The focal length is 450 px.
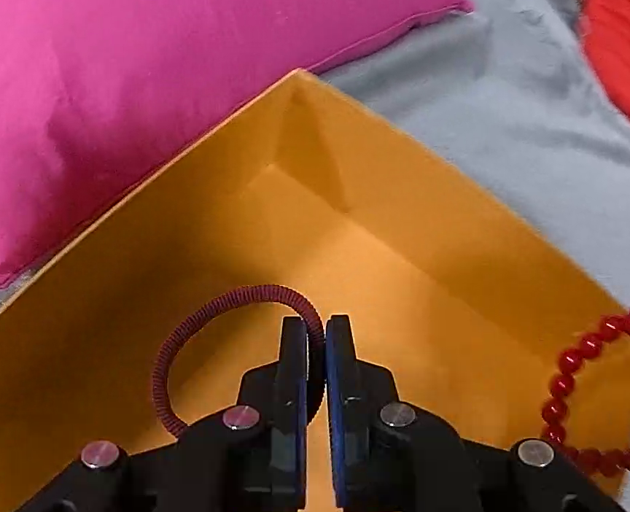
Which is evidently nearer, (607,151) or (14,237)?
(14,237)

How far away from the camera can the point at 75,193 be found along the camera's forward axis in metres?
0.147

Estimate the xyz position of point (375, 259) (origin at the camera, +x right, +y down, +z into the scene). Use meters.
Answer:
(0.028, 0.002, 0.210)

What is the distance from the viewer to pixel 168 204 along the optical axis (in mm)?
150

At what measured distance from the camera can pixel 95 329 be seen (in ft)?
0.503

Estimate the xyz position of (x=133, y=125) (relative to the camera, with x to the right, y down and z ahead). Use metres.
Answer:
(-0.070, -0.049, 0.158)

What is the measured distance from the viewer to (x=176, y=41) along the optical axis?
0.164 metres

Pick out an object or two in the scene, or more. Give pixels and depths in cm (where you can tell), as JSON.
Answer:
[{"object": "dark red cord bracelet", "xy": [186, 330]}, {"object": "pink pillow", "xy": [163, 6], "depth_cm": 16.0}, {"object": "orange box", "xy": [426, 181], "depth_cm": 17.5}]

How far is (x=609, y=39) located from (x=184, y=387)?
80.1cm

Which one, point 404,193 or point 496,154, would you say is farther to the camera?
point 496,154

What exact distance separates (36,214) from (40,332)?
0.045m

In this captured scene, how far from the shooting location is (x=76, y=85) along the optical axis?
14.2 cm

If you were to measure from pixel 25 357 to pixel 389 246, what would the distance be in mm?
164

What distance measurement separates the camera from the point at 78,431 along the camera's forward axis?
137 mm

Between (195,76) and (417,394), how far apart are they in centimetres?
16.3

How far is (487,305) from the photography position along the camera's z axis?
0.666ft

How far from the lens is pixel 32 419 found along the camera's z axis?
133mm

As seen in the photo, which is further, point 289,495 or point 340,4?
point 340,4
